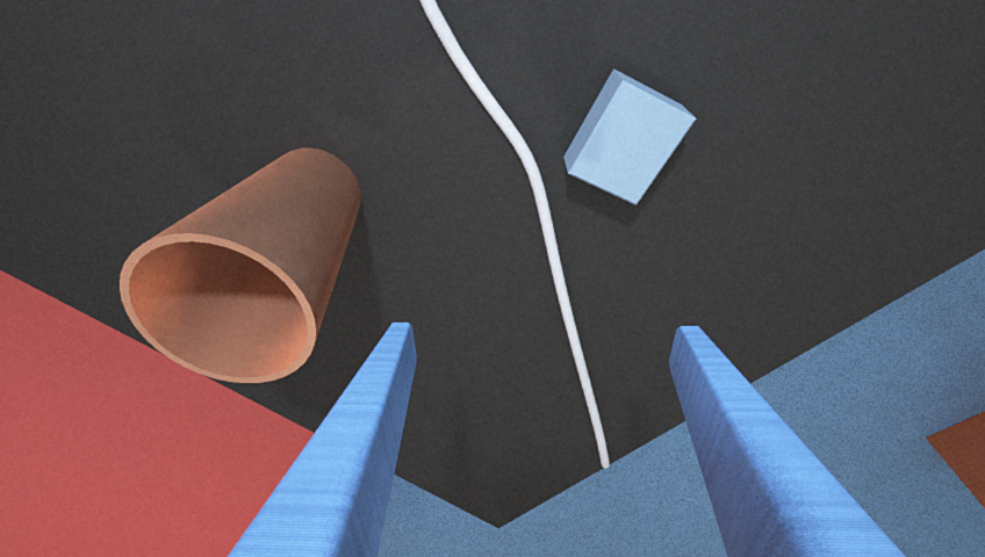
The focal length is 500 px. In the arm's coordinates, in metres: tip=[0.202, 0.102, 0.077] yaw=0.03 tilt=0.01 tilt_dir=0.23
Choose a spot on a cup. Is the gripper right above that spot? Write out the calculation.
Cup: at (232, 291)
Spot straight below the gripper: (529, 187)
Gap right in the image ~ -0.133 m
Gap up in the image ~ -0.019 m
Image right, in the arm's axes = (cos(yaw), sin(yaw)) = (cos(0.03), sin(0.03)) = (1.000, 0.030)
Image up, in the arm's axes = (-sin(yaw), cos(yaw)) = (-0.030, 1.000)
Move = gap right * image right + gap up * image up = -0.133 * (1.000, 0.030) + (-0.019) * (-0.030, 1.000) = (-0.132, -0.023) m
Target = tip + move = (0.202, 0.102) + (-0.132, -0.023) = (0.070, 0.079) m
Distance to move = sqrt((-0.132)**2 + (-0.023)**2) = 0.134 m
Lined up (within 0.02 m)? 0.134 >= 0.02, so no
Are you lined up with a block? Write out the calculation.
Block: at (626, 137)
Spot straight below the gripper: (529, 187)
Gap right in the image ~ 0.041 m
Gap up in the image ~ 0.035 m
Image right, in the arm's axes = (cos(yaw), sin(yaw)) = (cos(0.03), sin(0.03)) = (1.000, 0.030)
Image up, in the arm's axes = (-sin(yaw), cos(yaw)) = (-0.030, 1.000)
Move = gap right * image right + gap up * image up = 0.041 * (1.000, 0.030) + 0.035 * (-0.030, 1.000) = (0.040, 0.036) m
Target = tip + move = (0.202, 0.102) + (0.040, 0.036) = (0.242, 0.138) m
Distance to move = sqrt(0.040**2 + 0.036**2) = 0.054 m
Lined up (within 0.02 m)? 0.054 >= 0.02, so no
